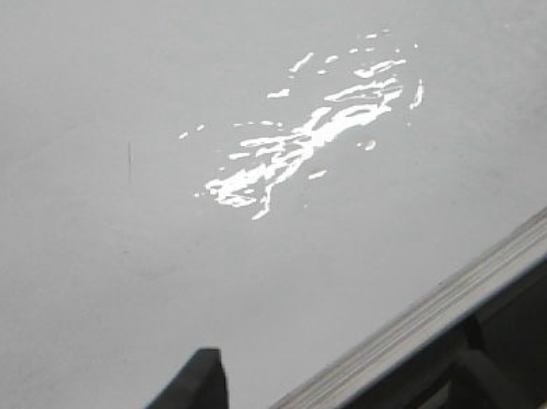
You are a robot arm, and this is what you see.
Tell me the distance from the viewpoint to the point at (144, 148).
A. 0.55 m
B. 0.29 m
B. 0.29 m
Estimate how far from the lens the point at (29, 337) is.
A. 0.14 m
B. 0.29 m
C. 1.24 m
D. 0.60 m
B. 0.29 m
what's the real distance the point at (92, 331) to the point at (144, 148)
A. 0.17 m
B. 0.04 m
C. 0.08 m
C. 0.08 m
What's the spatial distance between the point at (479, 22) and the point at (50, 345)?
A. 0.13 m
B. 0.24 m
B. 0.24 m
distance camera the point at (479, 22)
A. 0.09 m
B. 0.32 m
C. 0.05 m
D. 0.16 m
B. 0.32 m
